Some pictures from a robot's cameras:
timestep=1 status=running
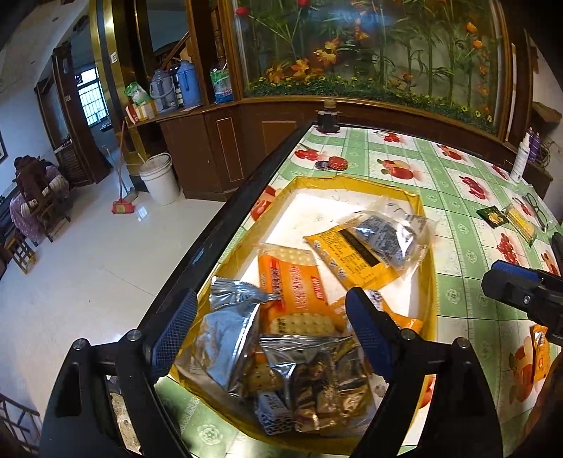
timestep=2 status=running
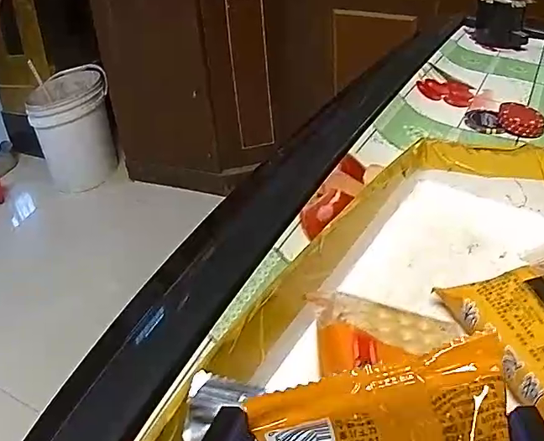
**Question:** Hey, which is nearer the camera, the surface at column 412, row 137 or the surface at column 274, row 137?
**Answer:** The surface at column 412, row 137

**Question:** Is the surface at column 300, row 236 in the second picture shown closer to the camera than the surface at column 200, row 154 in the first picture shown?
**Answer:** Yes

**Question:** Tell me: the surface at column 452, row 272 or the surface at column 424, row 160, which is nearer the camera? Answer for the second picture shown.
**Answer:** The surface at column 452, row 272

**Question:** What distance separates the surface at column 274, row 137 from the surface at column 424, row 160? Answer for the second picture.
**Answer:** 1332 mm

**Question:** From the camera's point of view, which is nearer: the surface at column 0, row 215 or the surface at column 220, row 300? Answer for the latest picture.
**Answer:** The surface at column 220, row 300

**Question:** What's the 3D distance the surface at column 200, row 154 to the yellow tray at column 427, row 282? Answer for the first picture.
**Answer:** 1512 mm

